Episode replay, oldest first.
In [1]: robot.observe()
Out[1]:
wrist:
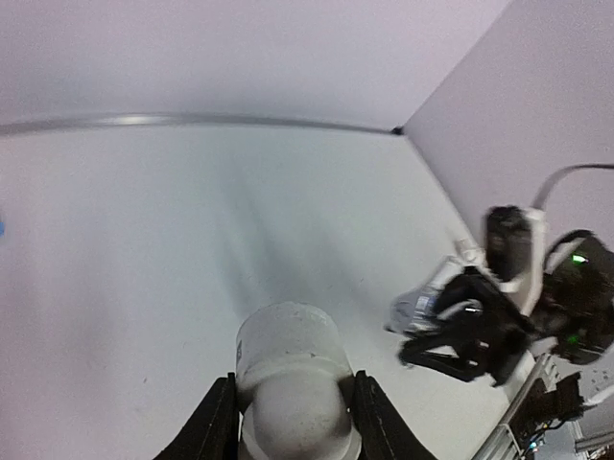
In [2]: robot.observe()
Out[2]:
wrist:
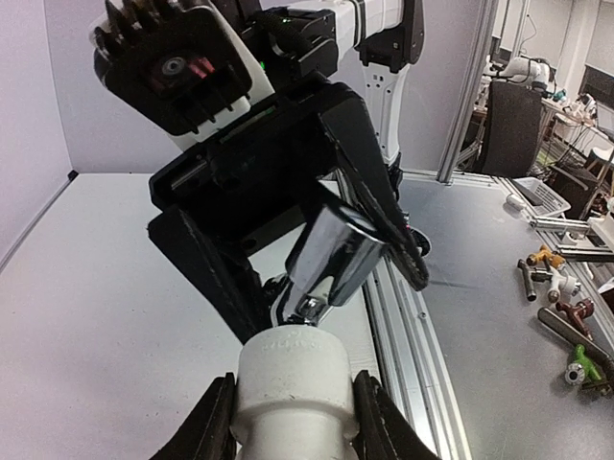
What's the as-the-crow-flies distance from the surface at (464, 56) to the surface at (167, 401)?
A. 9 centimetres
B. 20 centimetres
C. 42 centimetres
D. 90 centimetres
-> D
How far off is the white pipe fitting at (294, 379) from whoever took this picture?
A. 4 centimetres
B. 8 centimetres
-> B
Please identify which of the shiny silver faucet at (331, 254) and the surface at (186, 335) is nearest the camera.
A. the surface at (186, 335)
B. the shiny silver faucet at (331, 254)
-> B
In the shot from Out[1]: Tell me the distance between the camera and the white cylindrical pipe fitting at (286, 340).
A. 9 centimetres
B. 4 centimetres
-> A
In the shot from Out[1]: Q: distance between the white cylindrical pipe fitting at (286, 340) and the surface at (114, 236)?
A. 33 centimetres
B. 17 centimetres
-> A
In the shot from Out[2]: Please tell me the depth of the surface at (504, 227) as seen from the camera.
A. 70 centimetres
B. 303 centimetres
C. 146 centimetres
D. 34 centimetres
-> A
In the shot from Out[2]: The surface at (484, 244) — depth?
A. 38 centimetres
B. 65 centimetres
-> B
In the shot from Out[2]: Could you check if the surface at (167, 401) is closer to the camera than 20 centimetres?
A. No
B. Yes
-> A
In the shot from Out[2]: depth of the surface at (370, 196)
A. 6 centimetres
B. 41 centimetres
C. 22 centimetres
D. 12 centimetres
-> D
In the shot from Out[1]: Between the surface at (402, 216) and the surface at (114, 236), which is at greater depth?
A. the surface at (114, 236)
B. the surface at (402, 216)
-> B
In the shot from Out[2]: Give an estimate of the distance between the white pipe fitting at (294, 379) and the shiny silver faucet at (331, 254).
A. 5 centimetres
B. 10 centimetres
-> A
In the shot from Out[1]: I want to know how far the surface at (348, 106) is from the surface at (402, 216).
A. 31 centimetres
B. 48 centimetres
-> A
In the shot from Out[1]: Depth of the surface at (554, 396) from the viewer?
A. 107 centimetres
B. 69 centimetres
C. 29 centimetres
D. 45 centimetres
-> D
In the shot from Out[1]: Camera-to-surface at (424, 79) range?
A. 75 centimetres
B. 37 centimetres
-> A
